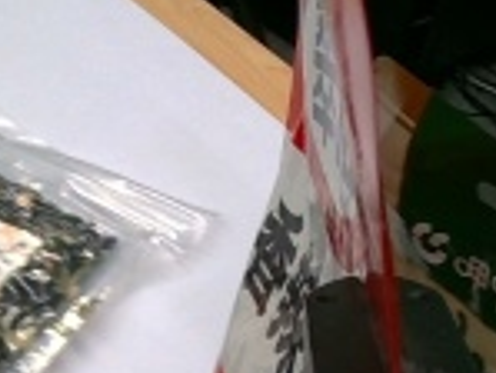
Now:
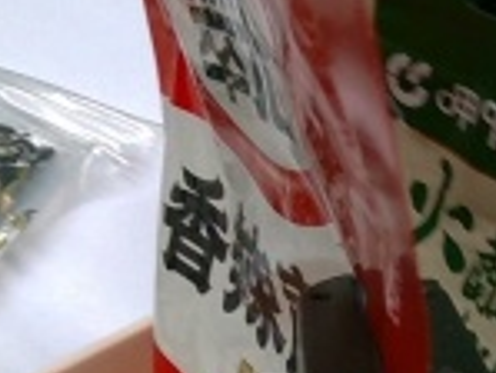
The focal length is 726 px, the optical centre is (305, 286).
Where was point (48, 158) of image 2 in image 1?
[110, 247]
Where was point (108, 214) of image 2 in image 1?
[163, 301]
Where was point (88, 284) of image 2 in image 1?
[142, 368]
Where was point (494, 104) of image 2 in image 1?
out of view
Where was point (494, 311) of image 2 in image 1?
out of view
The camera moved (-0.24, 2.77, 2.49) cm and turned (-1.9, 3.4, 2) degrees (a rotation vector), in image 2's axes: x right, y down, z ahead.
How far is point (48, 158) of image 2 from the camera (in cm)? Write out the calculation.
Same point in image 1: (110, 247)
Lens distortion: small
Corrected for the turn = (110, 247) rotated by (1.9, -3.4, -2) degrees = (61, 230)
Parallax in y = 230 - 158 = 72 px
Pixels from centre = 230 - 286 = -56 px
Depth = (focal length · move down - pixels from centre · move ahead) / parallax = (726 · 2.77 - (-56) · 2.49) / 72 = (2011.02 - (-139.44)) / 72 = 2150.46 / 72 = 29.9 cm
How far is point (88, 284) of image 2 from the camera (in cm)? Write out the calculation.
Same point in image 1: (142, 368)
Lens distortion: small
Corrected for the turn = (142, 368) rotated by (1.9, -3.4, -2) degrees = (99, 351)
Parallax in y = 351 - 284 = 67 px
Pixels from centre = 351 - 286 = 65 px
Depth = (focal length · move down - pixels from centre · move ahead) / parallax = (726 · 2.77 - 65 · 2.49) / 67 = (2011.02 - 161.85) / 67 = 1849.17 / 67 = 27.6 cm
